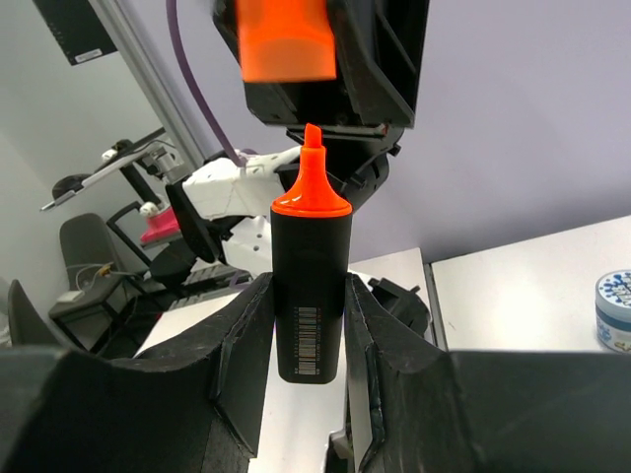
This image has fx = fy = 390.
I'd like to know the width of the black highlighter.
Answer:
2.6 cm.
distance camera the pot
Answer:
40.0 cm.
What's the 3D distance the pot at pixel [613, 310] to the cap at pixel [286, 44]?
Answer:
45.2 cm.
